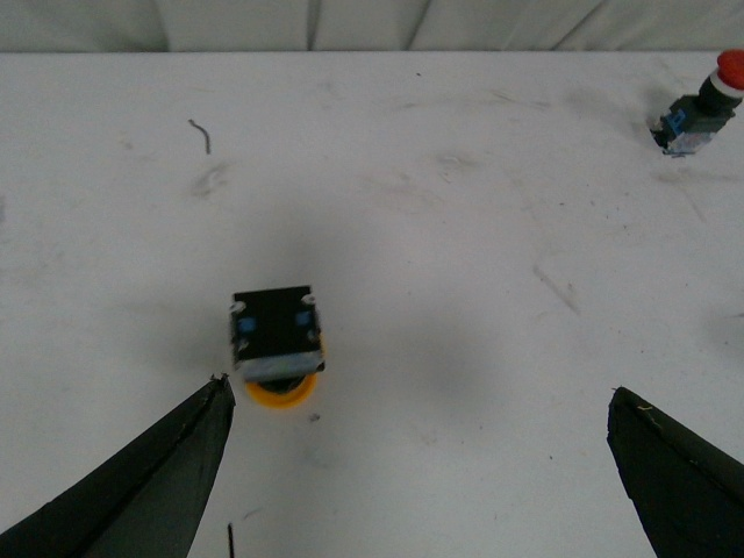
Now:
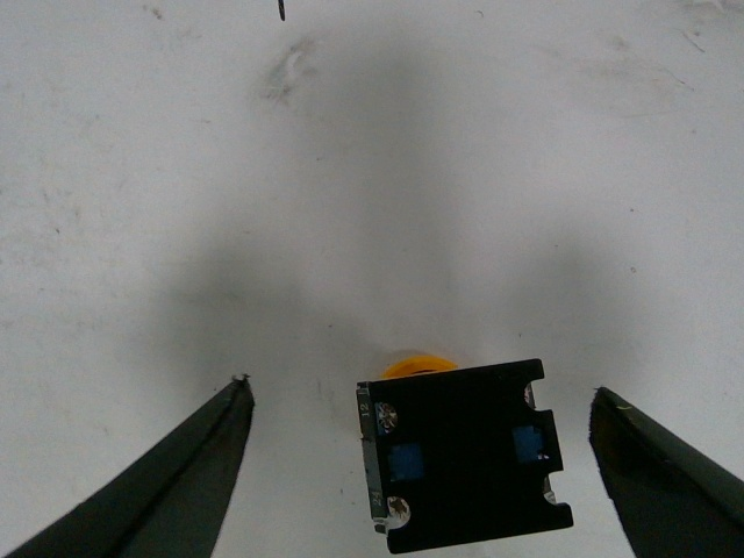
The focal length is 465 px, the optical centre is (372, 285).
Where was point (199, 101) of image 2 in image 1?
[150, 195]
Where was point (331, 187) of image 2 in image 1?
[231, 245]
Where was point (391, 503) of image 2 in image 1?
[239, 341]
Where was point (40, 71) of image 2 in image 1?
[45, 174]
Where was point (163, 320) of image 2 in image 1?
[114, 319]
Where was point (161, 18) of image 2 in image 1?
[130, 148]
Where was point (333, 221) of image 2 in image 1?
[230, 264]
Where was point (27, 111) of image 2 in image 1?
[33, 195]
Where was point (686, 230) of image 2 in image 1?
[440, 273]
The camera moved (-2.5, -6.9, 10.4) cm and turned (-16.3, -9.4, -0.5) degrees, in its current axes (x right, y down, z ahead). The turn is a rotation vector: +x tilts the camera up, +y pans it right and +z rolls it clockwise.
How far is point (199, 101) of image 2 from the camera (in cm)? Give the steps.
Match in image 1: (150, 195)
Lens distortion: small
Corrected for the turn = (150, 195) rotated by (16.3, 9.4, 0.5) degrees = (222, 55)
Shift in y = 55 - 101 = -46 px
Pixels from centre = 55 - 285 = -230 px
Depth = (focal length * move down - pixels from centre * move ahead) / shift = (465 * (-6.9) - (-230) * 10.4) / (-46) = (-3208.5 - (-2392)) / (-46) = -816.5 / (-46) = 17.8 cm
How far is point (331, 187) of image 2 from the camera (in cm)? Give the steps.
Match in image 1: (231, 245)
Lens distortion: small
Corrected for the turn = (231, 245) rotated by (16.3, 9.4, 0.5) degrees = (306, 107)
Shift in y = 107 - 187 = -80 px
Pixels from centre = 107 - 285 = -178 px
Depth = (focal length * move down - pixels from centre * move ahead) / shift = (465 * (-6.9) - (-178) * 10.4) / (-80) = (-3208.5 - (-1851.2)) / (-80) = -1357.3 / (-80) = 17.0 cm
